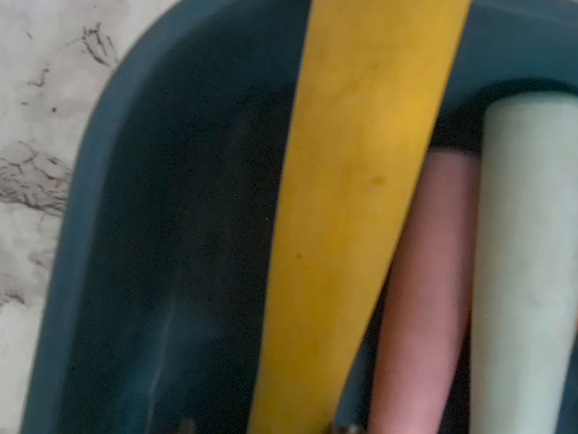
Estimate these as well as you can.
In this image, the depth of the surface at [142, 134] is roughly 8.7 centimeters.
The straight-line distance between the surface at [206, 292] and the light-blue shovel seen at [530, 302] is 8.7 centimeters.
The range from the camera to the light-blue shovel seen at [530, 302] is 11.7 centimeters.
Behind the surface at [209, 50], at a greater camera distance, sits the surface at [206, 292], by 4.8 centimeters.
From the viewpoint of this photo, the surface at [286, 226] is 8.5 centimeters away.
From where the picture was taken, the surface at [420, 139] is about 8.0 centimeters away.
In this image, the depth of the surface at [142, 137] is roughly 8.7 centimeters.
